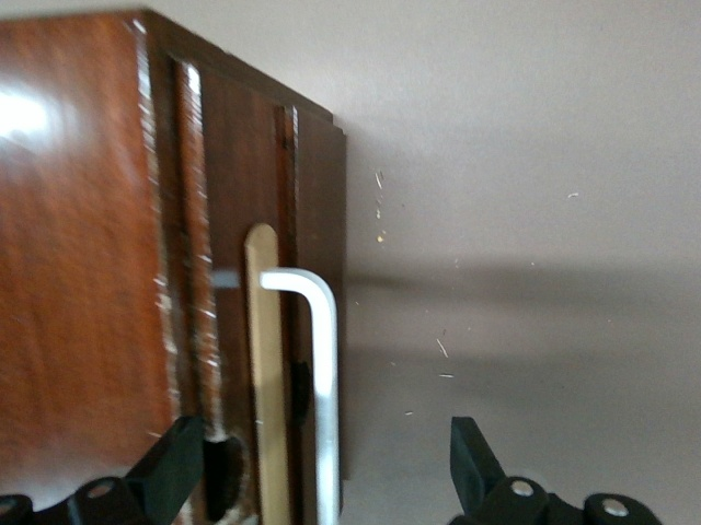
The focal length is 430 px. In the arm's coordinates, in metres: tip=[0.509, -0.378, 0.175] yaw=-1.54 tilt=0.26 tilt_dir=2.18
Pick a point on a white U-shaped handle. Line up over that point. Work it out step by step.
White U-shaped handle: at (323, 371)
Spot straight below the gripper: (391, 292)
Error right in the image ≈ -0.010 m
Error up in the image ≈ 0.008 m (measured parallel to the ground, though from here the point appears below the landing spot)
Image right, in the arm's axes = (cos(yaw), sin(yaw)) = (cos(-1.54), sin(-1.54)) = (0.031, -1.000)
Image up, in the arm's axes = (-sin(yaw), cos(yaw)) = (1.000, 0.031)
Move = error right × image right + error up × image up = -0.010 × (0.031, -1.000) + 0.008 × (1.000, 0.031) = (0.008, 0.010) m
Target = tip + move = (0.509, -0.378) + (0.008, 0.010) = (0.517, -0.368) m
Length of the move = √(0.008² + 0.010²) = 0.013 m
Lined up to begin with (within 0.02 m)? 0.013 < 0.02, so yes
